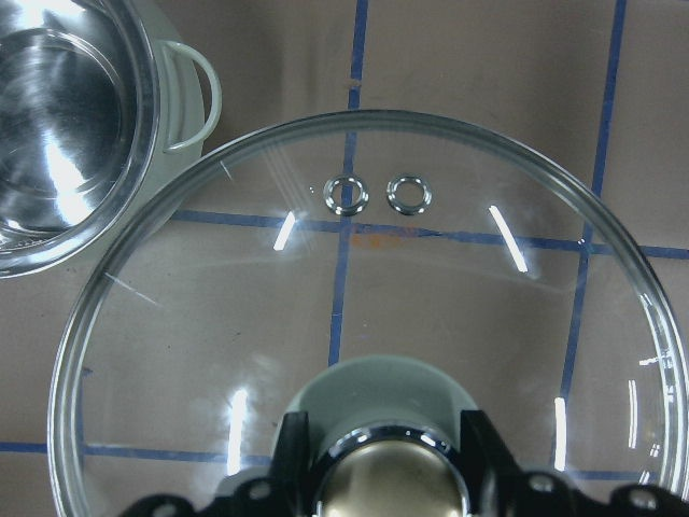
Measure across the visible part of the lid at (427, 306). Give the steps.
Actual size ≈ 23.1 cm
Edges: (71, 318), (666, 298)
Size in pixels = √((666 − 71)² + (318 − 298)²) = 595 px
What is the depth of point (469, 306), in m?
0.475
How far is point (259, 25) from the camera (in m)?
0.437
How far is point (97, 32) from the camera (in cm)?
38.8
